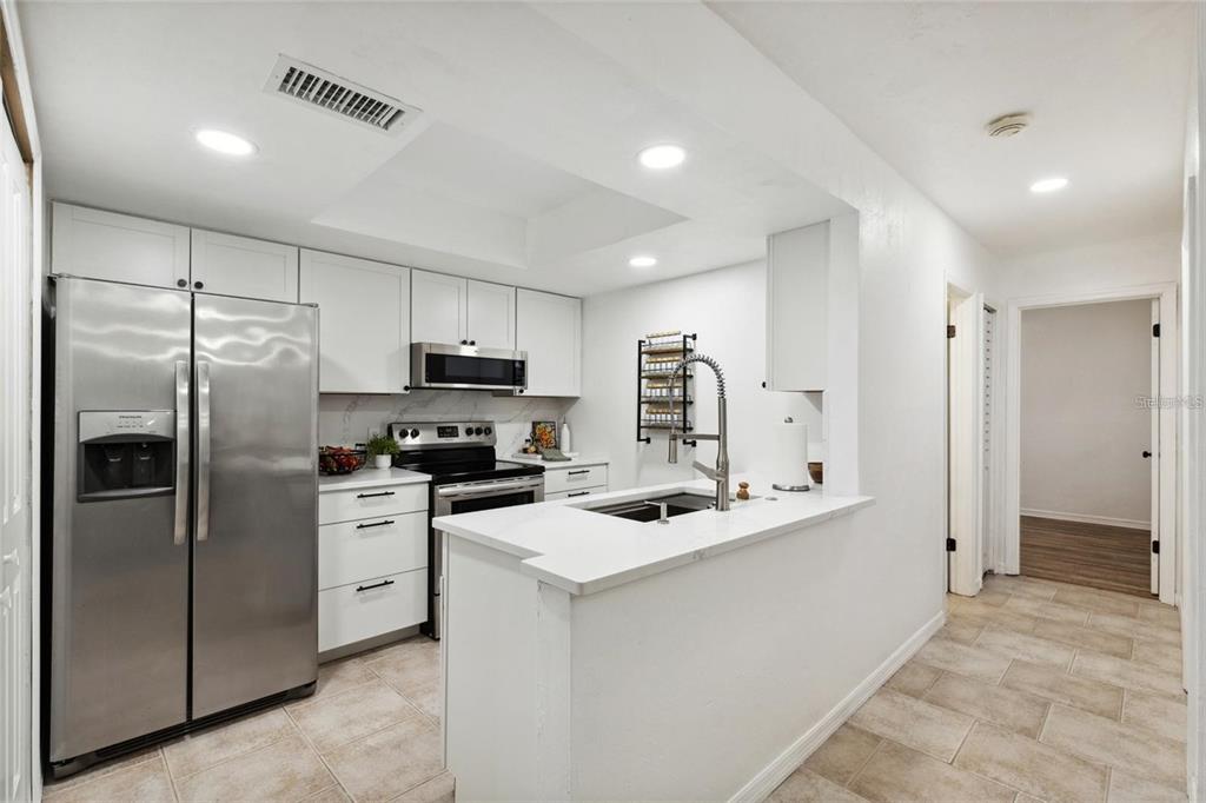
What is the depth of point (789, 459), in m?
2.680
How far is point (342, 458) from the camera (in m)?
3.211
